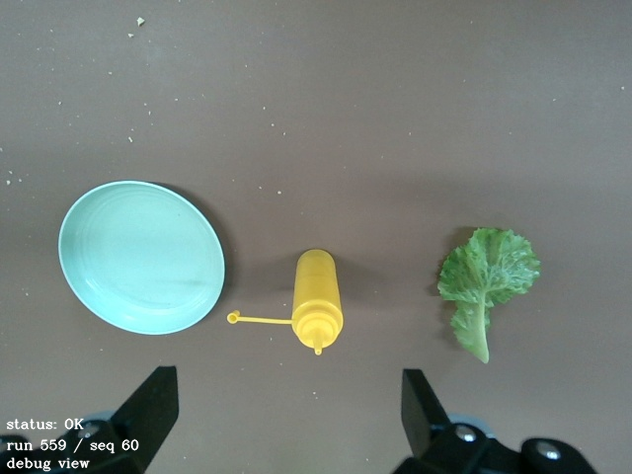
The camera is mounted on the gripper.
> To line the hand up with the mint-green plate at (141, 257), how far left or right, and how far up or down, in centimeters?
21 cm to the left, 0 cm up.
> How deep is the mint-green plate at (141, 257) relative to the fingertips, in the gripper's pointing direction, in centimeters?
31 cm.
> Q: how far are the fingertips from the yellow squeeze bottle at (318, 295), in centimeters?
20 cm.
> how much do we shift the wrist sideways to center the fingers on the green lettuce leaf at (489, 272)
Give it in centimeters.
22 cm to the right.
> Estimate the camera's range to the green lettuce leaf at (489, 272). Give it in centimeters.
46 cm.
